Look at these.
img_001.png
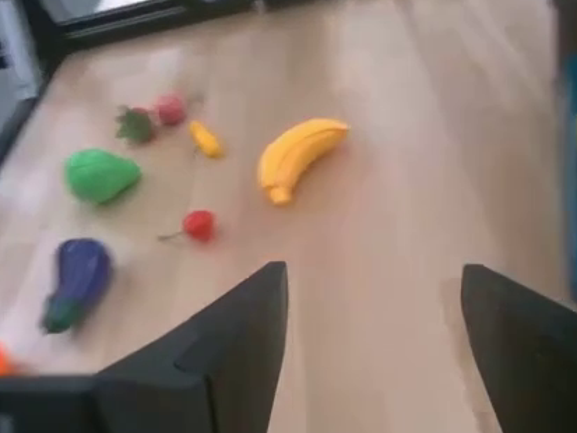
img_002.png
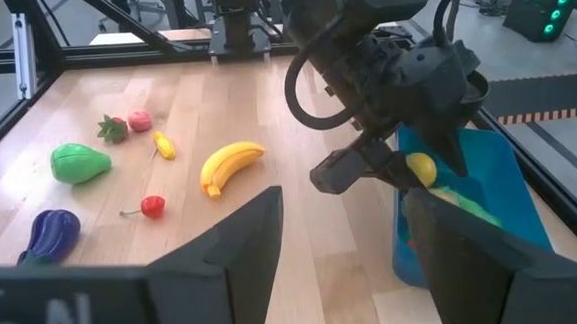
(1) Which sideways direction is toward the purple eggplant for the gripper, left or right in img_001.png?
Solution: left
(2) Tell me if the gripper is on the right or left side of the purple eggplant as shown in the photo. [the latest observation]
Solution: right
